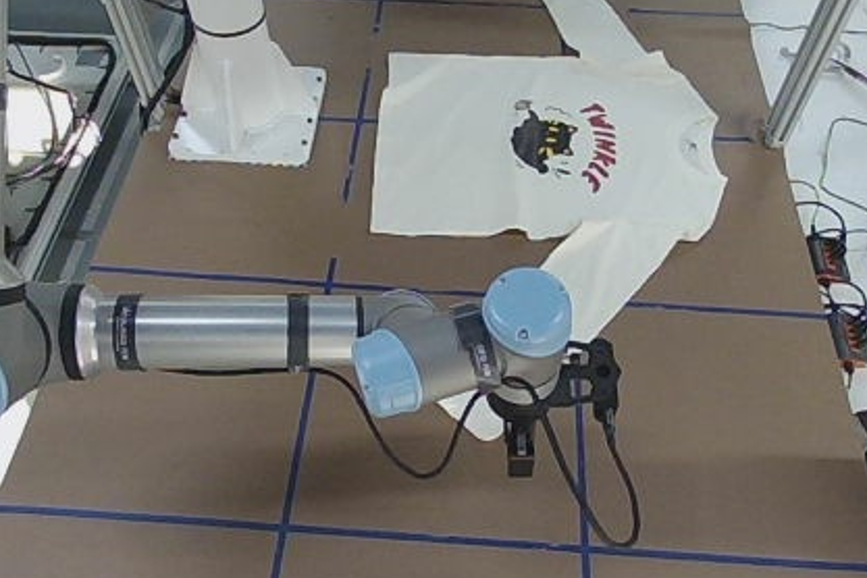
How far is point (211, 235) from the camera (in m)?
1.310
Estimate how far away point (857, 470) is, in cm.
106.8
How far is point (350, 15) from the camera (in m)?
1.675
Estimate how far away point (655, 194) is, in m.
1.366
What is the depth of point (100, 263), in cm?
126.1
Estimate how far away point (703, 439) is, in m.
1.096
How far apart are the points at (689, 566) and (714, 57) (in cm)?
108.3
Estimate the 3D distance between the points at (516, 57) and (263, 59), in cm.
54.0
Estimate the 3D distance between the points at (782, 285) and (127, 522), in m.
1.056
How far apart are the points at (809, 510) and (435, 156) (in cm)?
83.7
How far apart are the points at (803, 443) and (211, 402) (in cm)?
85.4
